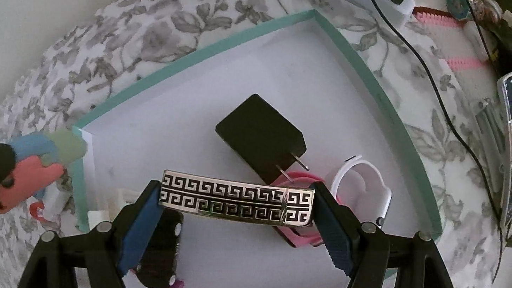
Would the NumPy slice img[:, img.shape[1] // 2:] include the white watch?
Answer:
yes
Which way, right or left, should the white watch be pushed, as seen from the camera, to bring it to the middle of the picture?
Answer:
left
